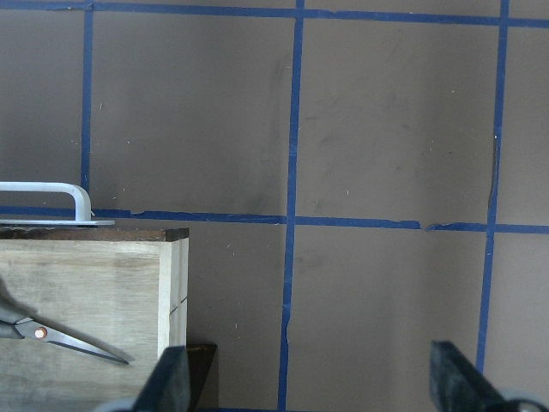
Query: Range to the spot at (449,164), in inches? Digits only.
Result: 18.3
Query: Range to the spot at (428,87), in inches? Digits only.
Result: 18.0
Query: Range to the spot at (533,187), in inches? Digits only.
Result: 18.3
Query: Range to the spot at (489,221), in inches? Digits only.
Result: 18.4
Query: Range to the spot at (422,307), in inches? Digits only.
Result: 18.7
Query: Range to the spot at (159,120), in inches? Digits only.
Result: 18.2
